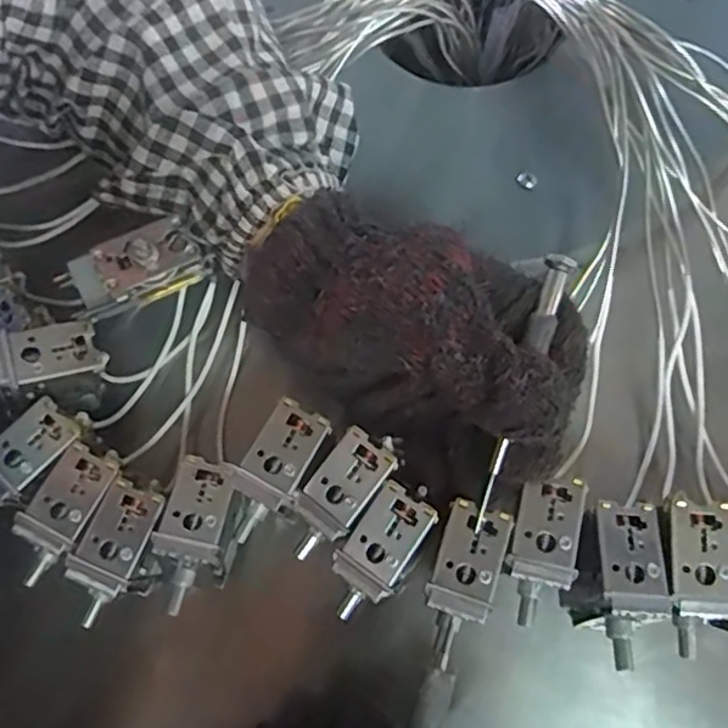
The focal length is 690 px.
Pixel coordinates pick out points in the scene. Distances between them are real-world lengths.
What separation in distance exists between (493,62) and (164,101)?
0.633 feet

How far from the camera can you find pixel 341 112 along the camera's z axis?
0.941 ft

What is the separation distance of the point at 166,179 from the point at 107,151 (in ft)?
0.15

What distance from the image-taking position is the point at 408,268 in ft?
0.76

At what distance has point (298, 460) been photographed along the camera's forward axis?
25.2 cm

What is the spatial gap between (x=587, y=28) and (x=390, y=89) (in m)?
0.11

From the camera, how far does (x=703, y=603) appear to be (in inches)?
9.11

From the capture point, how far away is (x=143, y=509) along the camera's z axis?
25.5cm

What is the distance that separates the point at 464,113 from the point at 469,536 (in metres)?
0.22

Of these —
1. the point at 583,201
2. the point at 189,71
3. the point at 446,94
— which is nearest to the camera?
the point at 189,71

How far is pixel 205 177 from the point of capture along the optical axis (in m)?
0.26

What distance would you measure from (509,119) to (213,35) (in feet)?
0.52

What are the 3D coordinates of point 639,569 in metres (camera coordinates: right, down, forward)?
(0.094, 0.070, 0.235)

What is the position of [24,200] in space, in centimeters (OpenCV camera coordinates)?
(-17.8, -8.6, 36.1)

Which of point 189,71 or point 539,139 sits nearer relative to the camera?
point 189,71

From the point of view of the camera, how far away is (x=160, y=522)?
0.25 m

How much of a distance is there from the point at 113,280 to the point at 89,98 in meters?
0.07

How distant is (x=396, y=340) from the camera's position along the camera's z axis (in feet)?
0.75

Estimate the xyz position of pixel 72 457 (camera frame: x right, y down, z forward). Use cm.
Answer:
(-11.0, 3.5, 26.1)

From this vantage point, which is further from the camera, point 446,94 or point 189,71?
point 446,94

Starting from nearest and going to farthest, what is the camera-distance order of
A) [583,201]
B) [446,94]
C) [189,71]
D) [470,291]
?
[470,291] < [189,71] < [583,201] < [446,94]

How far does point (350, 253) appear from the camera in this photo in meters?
0.24
